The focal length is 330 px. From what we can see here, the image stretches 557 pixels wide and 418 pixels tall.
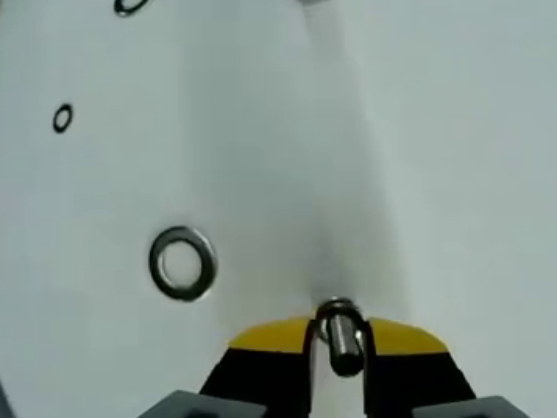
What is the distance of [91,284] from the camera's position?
16.0 cm

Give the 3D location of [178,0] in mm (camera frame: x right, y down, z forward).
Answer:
(-67, -125, 169)

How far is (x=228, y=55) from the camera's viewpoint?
16.1 centimetres

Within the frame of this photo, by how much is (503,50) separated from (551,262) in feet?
0.409

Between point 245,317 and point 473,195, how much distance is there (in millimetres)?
122

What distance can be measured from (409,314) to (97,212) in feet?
0.544

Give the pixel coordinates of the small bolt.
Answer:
(340, 336)

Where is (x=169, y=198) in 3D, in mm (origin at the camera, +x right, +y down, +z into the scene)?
(-54, -4, 157)

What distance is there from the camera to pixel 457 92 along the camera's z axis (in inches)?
5.68

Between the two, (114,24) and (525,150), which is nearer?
(525,150)

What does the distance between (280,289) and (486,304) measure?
0.100 meters

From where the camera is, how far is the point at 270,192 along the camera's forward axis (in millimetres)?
151

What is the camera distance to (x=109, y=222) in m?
0.161

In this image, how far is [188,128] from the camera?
159mm

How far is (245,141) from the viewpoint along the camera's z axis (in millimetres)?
155

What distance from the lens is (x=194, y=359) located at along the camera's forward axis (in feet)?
0.490
